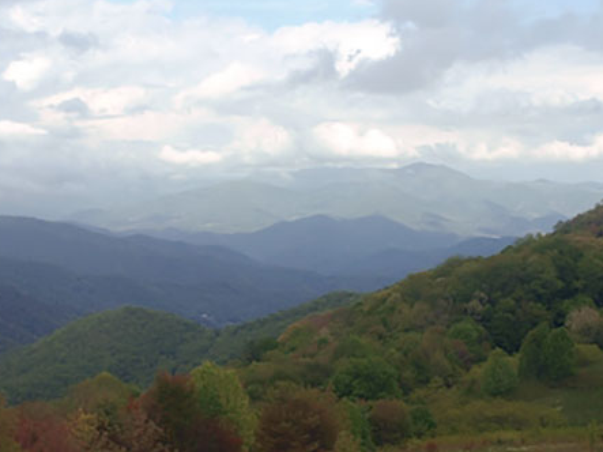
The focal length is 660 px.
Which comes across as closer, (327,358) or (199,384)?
(199,384)

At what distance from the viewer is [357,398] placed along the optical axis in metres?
48.0

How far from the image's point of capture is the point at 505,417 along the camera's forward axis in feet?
127

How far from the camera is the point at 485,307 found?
6784 centimetres

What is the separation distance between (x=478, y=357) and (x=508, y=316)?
6.35 meters

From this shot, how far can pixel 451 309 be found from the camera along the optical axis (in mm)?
70359

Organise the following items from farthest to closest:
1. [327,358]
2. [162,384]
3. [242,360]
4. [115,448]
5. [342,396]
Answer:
[242,360], [327,358], [342,396], [162,384], [115,448]

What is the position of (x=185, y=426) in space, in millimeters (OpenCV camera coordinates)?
(-5292, 9249, 30391)

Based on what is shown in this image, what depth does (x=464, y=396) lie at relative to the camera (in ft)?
161

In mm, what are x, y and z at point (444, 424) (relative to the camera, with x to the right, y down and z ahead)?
(8606, 11912, 39286)

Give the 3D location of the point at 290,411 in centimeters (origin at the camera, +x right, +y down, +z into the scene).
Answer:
(-51, 915, 3235)

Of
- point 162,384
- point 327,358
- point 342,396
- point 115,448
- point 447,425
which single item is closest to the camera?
point 115,448

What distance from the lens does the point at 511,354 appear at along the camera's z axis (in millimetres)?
61832

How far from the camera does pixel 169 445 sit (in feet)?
96.5

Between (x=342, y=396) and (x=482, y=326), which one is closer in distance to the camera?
(x=342, y=396)

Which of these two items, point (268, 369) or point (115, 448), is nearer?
point (115, 448)

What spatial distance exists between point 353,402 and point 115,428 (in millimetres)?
19499

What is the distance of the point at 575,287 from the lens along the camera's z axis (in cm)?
6567

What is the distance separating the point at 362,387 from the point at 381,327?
25.5 metres

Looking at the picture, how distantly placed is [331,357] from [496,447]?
37839 mm

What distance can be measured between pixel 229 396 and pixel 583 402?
23.1 metres

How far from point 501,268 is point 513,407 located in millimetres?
32486

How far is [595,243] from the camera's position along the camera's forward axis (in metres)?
72.9
